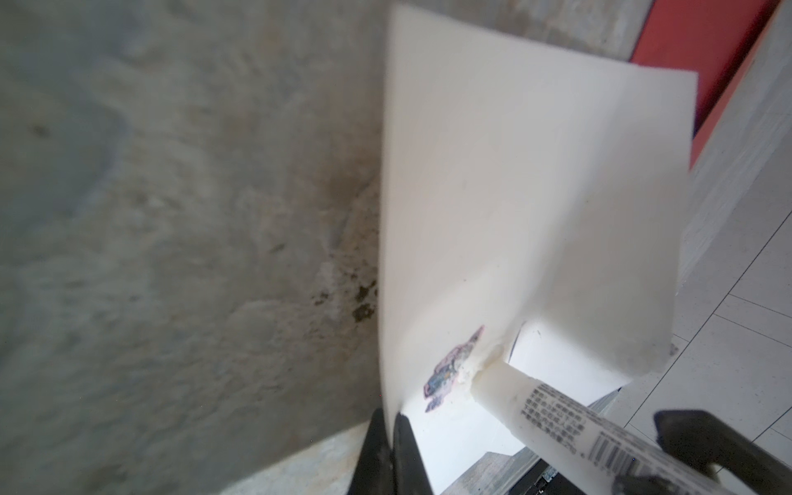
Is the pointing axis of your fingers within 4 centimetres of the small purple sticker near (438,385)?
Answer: Yes
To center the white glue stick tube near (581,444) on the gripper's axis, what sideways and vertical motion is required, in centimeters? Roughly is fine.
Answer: 7 centimetres to the right and 0 centimetres down to line up with the white glue stick tube near (581,444).
